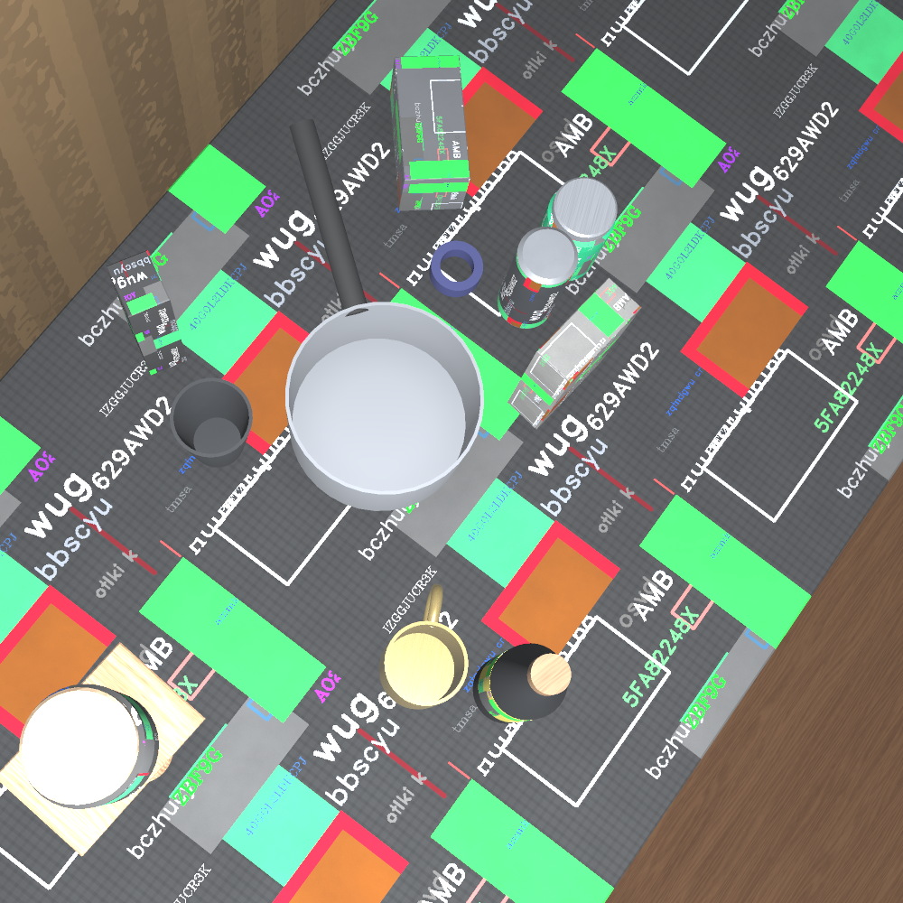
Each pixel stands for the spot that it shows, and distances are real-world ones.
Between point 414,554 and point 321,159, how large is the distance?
0.359 metres

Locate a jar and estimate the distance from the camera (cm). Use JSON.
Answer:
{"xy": [582, 218], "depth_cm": 123.5}

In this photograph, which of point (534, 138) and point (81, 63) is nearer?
point (534, 138)

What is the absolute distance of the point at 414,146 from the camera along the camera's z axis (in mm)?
1278

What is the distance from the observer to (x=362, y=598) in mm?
1261

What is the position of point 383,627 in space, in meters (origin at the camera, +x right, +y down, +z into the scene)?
(-0.061, 0.156, 1.257)

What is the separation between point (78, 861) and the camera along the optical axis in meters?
1.189

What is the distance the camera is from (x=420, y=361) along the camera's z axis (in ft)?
4.294

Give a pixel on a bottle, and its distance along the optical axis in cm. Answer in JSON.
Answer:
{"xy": [521, 684], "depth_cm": 107.4}

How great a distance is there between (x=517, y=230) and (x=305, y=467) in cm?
31.5

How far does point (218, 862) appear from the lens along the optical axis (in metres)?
1.200

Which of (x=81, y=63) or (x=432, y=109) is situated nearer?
(x=432, y=109)

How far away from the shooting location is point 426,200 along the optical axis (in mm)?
1320

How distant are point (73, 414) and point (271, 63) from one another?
1082 millimetres

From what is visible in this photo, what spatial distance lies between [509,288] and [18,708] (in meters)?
0.562

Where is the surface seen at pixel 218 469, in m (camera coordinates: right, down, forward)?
(-0.210, 0.016, 1.272)

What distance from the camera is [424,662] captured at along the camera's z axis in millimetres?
1250

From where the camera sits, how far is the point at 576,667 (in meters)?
1.267

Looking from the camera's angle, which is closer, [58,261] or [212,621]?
[212,621]
